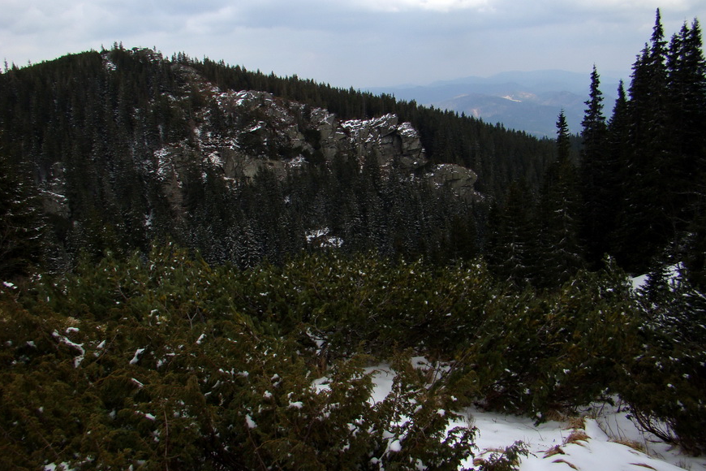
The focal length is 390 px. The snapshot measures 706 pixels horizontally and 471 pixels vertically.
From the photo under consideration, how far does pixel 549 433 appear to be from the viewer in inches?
207

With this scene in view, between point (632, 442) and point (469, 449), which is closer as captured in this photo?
point (469, 449)

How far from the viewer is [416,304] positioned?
8289 mm

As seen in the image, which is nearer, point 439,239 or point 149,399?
point 149,399

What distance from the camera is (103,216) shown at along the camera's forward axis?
2756 inches

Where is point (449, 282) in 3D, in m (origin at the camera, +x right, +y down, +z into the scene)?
(2.22, 1.08, 9.00)

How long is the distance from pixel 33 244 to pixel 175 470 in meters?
25.4

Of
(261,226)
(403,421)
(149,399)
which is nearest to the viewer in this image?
(149,399)

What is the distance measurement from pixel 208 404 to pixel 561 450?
3582 millimetres

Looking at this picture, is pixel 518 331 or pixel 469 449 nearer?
pixel 469 449

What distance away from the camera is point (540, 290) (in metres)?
26.7

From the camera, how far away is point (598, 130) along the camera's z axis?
113ft

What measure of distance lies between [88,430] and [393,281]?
7.39 meters

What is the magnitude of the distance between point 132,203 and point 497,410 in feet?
261

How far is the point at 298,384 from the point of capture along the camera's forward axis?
338cm

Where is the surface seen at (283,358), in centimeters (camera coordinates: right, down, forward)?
(-77, 138, 437)

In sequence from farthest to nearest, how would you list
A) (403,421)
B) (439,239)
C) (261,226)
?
(261,226) → (439,239) → (403,421)

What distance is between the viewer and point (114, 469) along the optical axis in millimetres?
2474

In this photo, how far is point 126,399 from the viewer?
121 inches

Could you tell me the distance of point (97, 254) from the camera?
1590 inches

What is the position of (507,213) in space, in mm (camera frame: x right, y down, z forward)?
(11479, -1582, 28965)

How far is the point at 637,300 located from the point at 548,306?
155cm

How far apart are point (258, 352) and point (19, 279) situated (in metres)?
13.5
